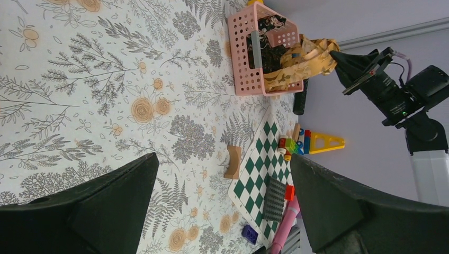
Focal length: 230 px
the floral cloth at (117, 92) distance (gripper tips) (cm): 24
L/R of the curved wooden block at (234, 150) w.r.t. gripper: right
